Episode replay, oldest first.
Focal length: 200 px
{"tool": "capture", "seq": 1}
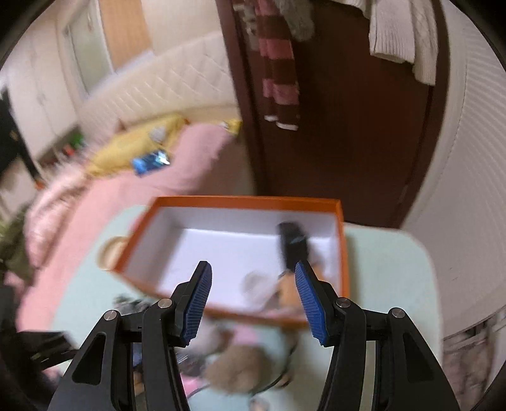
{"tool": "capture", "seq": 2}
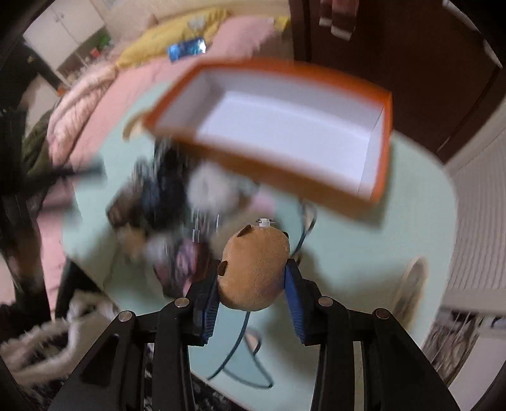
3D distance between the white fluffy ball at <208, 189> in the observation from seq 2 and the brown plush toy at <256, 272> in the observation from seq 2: 10.0 centimeters
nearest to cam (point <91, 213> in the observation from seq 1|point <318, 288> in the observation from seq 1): Point <318, 288> in the observation from seq 1
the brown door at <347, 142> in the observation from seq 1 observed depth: 63.7 centimeters
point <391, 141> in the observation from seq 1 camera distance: 54.4 centimeters
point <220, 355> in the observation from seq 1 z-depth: 13.8 centimeters
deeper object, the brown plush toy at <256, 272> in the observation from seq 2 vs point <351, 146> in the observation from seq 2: Point <351, 146> in the observation from seq 2
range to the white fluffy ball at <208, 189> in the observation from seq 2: 17.3 centimeters
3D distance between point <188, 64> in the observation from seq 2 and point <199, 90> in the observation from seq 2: 41.8 centimeters
